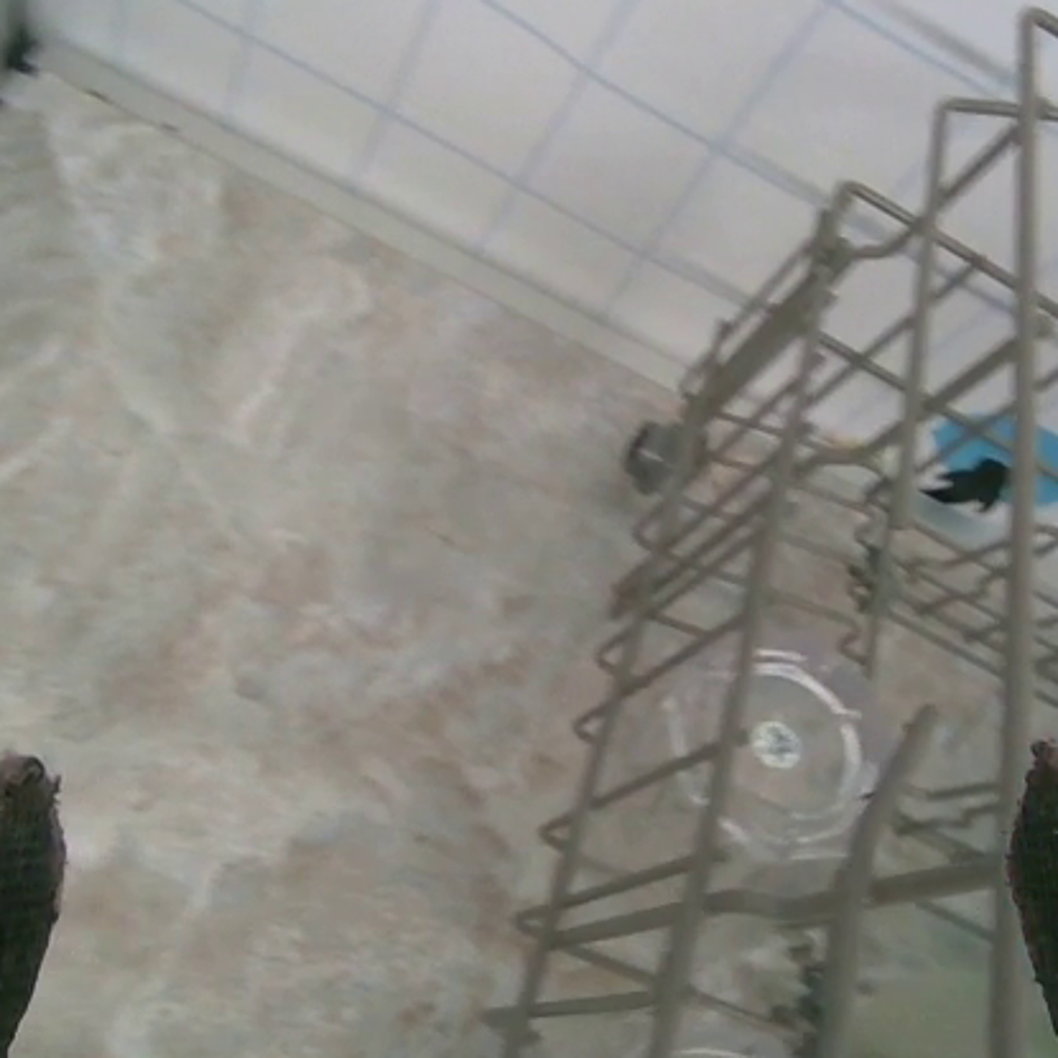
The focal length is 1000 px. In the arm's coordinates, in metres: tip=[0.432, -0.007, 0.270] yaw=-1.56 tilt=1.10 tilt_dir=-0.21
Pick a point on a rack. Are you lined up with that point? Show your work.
Rack: pixel (1026, 360)
Where the gripper would land if lowered vertically: (197, 1016)
Offset right in the image ≈ 0.121 m
Offset up in the image ≈ 0.108 m
Image right, in the arm's axes = (cos(yaw), sin(yaw)) = (cos(-1.56), sin(-1.56)) = (0.011, -1.000)
Image up, in the arm's axes = (-sin(yaw), cos(yaw)) = (1.000, 0.011)
Move = offset right × image right + offset up × image up = 0.121 × (0.011, -1.000) + 0.108 × (1.000, 0.011) = (0.109, -0.120) m
New position = tip + move = (0.432, -0.007) + (0.109, -0.120) = (0.541, -0.127) m
Length of the move = √(0.109² + (-0.120)²) = 0.162 m
Lined up (within 0.02 m)? 0.162 ≥ 0.02, so no
